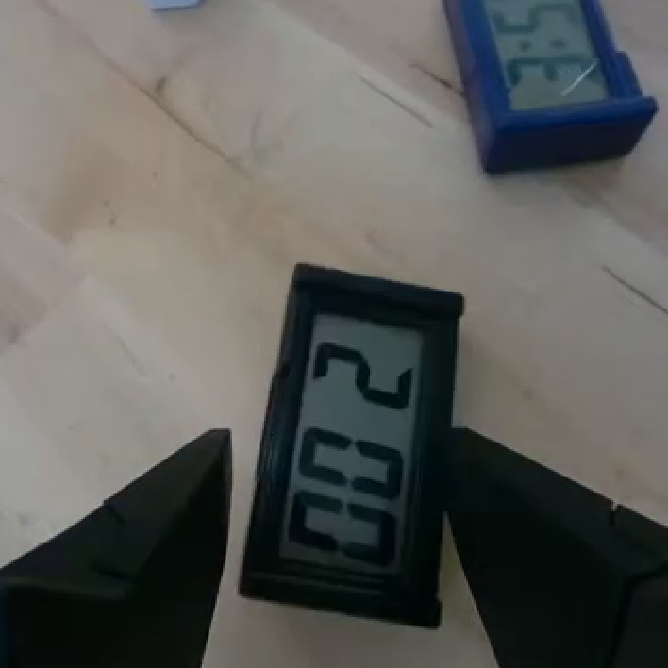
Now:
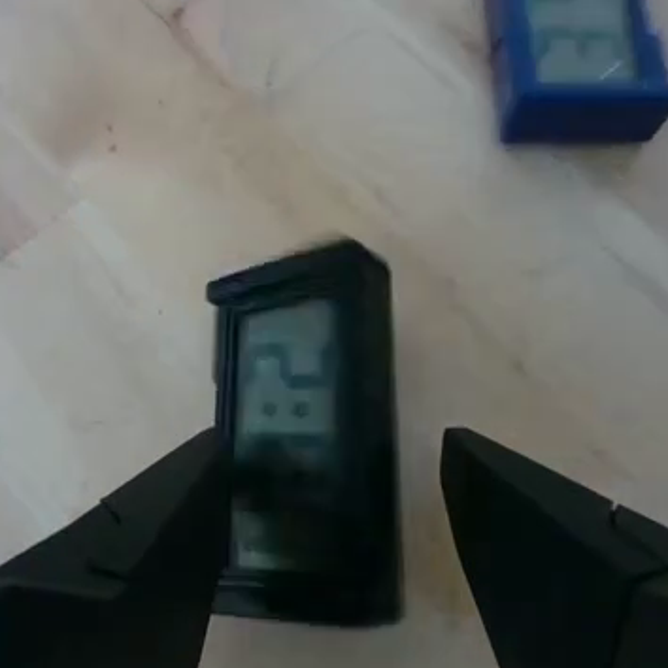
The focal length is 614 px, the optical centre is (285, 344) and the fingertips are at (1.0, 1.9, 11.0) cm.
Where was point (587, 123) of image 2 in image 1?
[566, 145]
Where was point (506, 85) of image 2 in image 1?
[483, 118]
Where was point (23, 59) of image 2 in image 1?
[20, 147]
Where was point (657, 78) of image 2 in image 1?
[629, 94]
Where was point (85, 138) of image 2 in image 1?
[85, 216]
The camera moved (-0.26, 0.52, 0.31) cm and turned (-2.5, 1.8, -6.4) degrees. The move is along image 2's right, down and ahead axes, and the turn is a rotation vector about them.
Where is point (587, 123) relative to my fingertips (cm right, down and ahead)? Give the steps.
Match in image 1: (566, 145)
Lens distortion: small
Corrected for the turn = (566, 145) rotated by (2.5, -1.8, 6.4) degrees = (569, 150)
Shift in y = 150 - 123 = 27 px
Pixels from centre = 150 - 344 = -194 px
Depth = (focal length * move down - pixels from centre * move ahead) / shift = (614 * 0.52 - (-194) * 0.31) / 27 = (319.28 - (-60.14)) / 27 = 379.42 / 27 = 14.1 cm
Right of the camera = (x - centre x) * depth / focal length = (587 - 285) * 14.1 / 614 = 6.9 cm
Down from the camera = (y - centre y) * depth / focal length = (123 - 344) * 14.1 / 614 = -5.1 cm
Offset = (right, down, depth) - fingertips = (6.9, -5.1, 14.1) - (1.0, 1.9, 11.0) = (5.9, -7.0, 3.1) cm
If I closed now, would that point be between the fingertips? no
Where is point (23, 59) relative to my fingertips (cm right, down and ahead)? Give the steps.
Match in image 1: (20, 147)
Lens distortion: small, but there's too little parallax to triangulate reliably
Depth by eye ≈ 15.9 cm
Right of the camera ≈ -6.9 cm
Down from the camera ≈ -7.5 cm
Offset = (right, down, depth) - fingertips = (-6.9, -7.5, 15.9) - (1.0, 1.9, 11.0) = (-7.9, -9.4, 4.9) cm
If I closed now, would that point be between the fingertips? no
